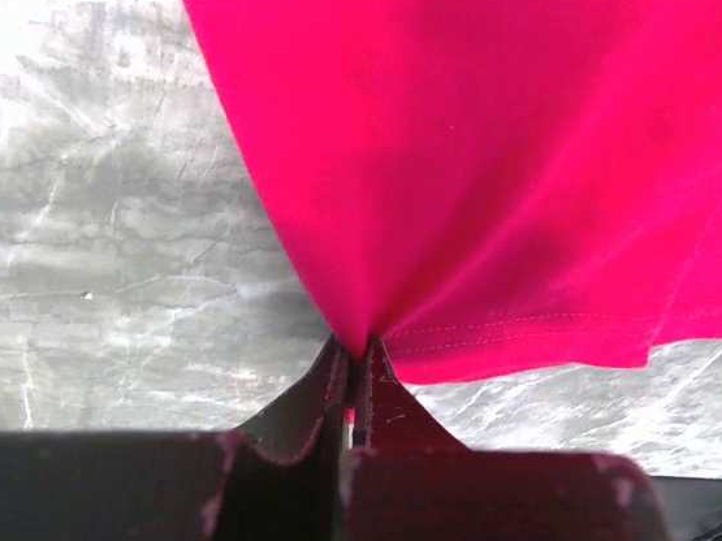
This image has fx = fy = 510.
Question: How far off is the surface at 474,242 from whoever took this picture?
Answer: 0.120 m

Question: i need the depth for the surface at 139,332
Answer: 0.142 m

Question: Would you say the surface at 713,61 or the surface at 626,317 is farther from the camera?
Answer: The surface at 626,317

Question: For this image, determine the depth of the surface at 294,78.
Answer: 0.094 m

